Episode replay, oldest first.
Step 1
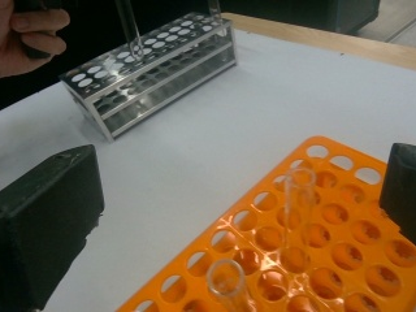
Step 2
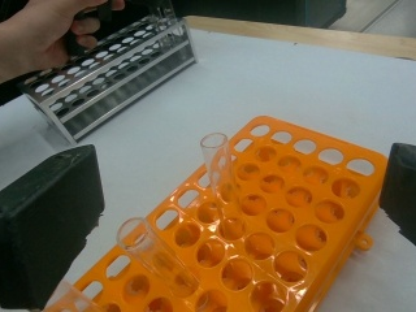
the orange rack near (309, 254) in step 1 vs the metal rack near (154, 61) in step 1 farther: The metal rack
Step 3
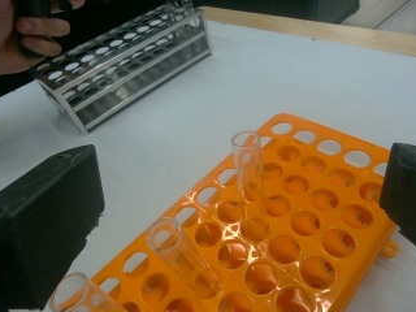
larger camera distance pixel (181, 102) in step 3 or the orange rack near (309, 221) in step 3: Pixel (181, 102) in step 3
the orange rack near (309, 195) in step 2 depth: 19 cm
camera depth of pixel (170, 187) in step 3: 29 cm
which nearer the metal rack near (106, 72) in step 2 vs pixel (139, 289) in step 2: Pixel (139, 289) in step 2
